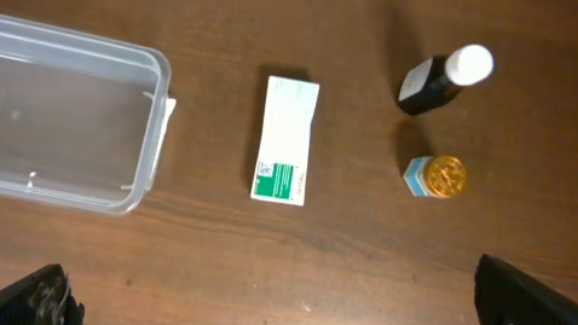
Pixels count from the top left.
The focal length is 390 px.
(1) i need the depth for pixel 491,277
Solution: approximately 8.9 centimetres
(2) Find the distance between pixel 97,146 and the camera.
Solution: approximately 38.0 centimetres
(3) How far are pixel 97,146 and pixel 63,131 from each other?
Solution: approximately 3.7 centimetres
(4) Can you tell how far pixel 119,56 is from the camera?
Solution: approximately 31.7 centimetres
